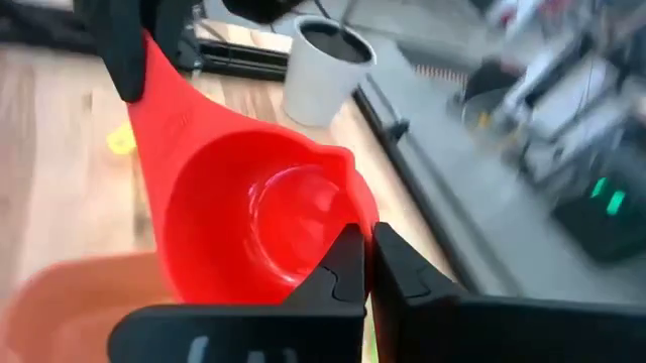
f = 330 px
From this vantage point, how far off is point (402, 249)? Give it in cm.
8.4
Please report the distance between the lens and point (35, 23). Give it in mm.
418
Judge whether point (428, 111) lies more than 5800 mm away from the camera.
No
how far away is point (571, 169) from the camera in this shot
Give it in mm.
2785
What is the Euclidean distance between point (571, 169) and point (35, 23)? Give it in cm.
342.3
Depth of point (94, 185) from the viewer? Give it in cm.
33.8
